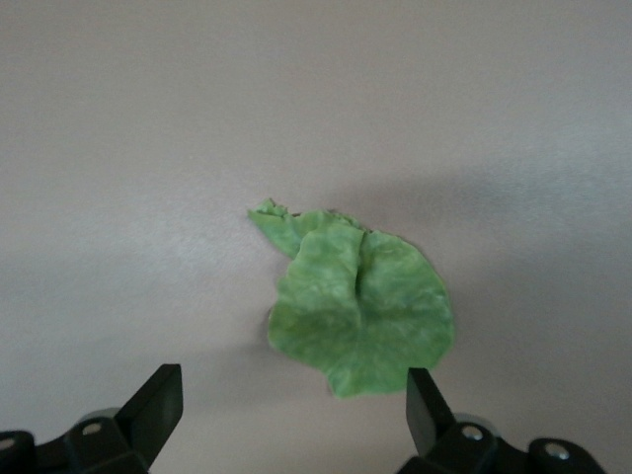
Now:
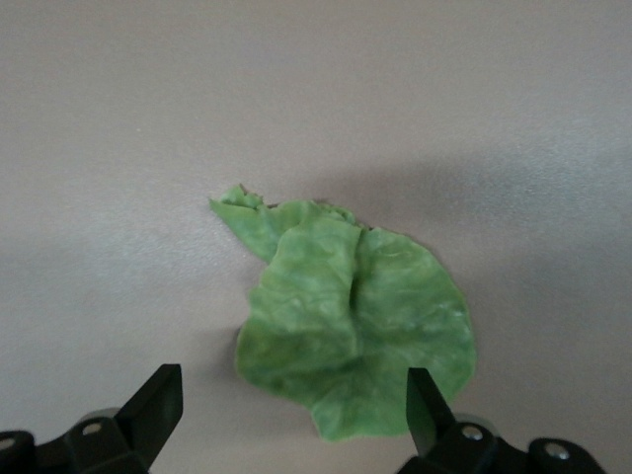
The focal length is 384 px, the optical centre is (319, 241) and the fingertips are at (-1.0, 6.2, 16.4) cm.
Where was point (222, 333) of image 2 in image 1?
[257, 313]
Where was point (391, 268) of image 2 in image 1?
[387, 261]
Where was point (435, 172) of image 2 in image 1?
[421, 187]
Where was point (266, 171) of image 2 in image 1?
[290, 188]
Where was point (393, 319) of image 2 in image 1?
[389, 300]
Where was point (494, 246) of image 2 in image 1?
[467, 244]
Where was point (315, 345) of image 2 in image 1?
[329, 321]
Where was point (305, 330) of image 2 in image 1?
[321, 309]
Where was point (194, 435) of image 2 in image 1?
[233, 395]
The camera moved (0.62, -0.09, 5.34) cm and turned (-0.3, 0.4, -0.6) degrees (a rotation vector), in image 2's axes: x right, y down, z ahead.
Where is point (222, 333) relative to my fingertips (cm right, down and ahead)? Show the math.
Same point in image 1: (257, 313)
Lens distortion: small
Corrected for the turn = (257, 313) rotated by (0.3, -0.4, 0.6) degrees = (254, 310)
Shift in x = 254 - 222 = 32 px
Pixels from centre = 254 - 319 = -65 px
Depth = (focal length × move right - pixels from centre × move ahead) / shift = (384 × 0.62 - (-65) × 5.34) / 32 = (238.08 - (-347.1)) / 32 = 585.18 / 32 = 18.3 cm
Right of the camera = (x - centre x) × depth / focal length = (222 - 319) × 18.3 / 384 = -4.6 cm
Down from the camera = (y - centre y) × depth / focal length = (333 - 241) × 18.3 / 384 = 4.4 cm
From the fingertips = (right, down, depth) - fingertips = (-4.6, 4.4, 18.3) - (-1.0, 6.2, 16.4) = (-3.6, -1.8, 1.9) cm
Would the fingertips close on that exact spot? no
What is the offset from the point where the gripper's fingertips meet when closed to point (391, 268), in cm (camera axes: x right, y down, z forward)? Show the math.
Same point in image 1: (387, 261)
Lens distortion: small
Corrected for the turn = (387, 261) rotated by (0.3, -0.4, 0.6) degrees = (384, 260)
Shift in y = 260 - 268 = -8 px, too small to triangulate
Estimated depth ≈ 17.3 cm
Right of the camera = (x - centre x) × depth / focal length = (391 - 319) × 17.3 / 384 = 3.2 cm
Down from the camera = (y - centre y) × depth / focal length = (268 - 241) × 17.3 / 384 = 1.2 cm
From the fingertips = (right, down, depth) - fingertips = (3.2, 1.2, 17.3) - (-1.0, 6.2, 16.4) = (4.2, -5.0, 0.9) cm
Would the fingertips close on that exact spot? no
